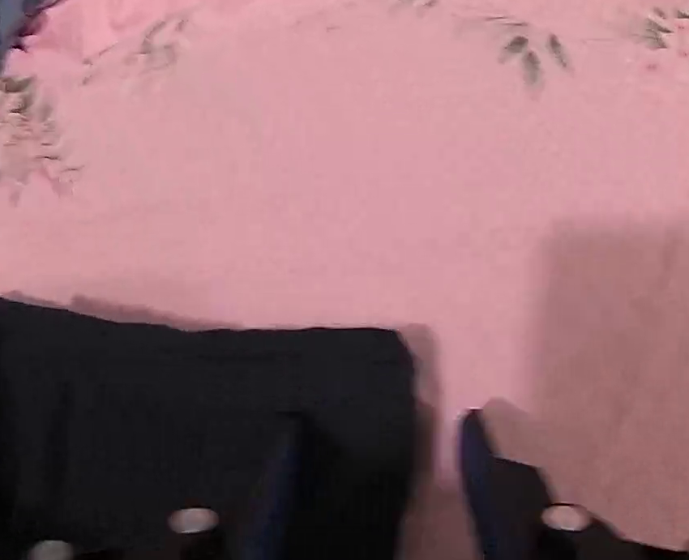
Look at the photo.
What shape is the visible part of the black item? Roughly rectangular, with a rounded corner
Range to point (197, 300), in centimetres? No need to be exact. 19 cm
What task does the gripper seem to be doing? Handling or folding dark cloth
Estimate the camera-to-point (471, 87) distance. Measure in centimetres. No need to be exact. 19 cm
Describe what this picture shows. A gripper's dark fingers reach in from the bottom edge near a piece of black fabric lying on a pink sheet with a floral leaf pattern.
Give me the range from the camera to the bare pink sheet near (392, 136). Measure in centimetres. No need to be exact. 19 cm
